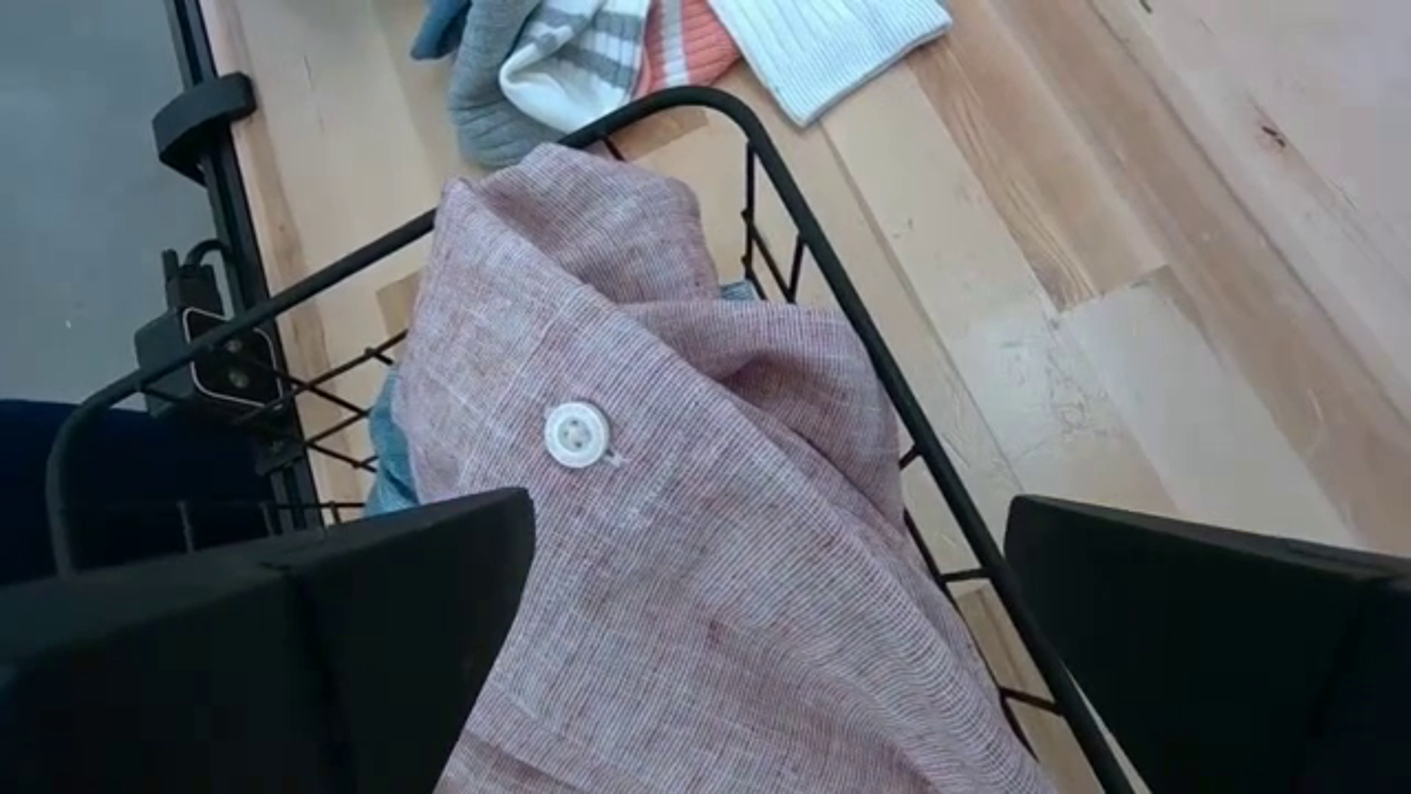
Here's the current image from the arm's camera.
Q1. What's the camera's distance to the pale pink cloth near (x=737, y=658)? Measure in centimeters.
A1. Approximately 15.0cm.

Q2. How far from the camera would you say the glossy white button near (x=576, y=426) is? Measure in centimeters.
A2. Roughly 14.1cm from the viewpoint.

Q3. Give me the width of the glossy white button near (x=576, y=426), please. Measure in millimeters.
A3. Something like 13mm.

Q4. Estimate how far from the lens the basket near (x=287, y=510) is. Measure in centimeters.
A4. Roughly 32.3cm.

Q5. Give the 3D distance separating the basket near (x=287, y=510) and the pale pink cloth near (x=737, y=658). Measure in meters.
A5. Close to 0.262m.

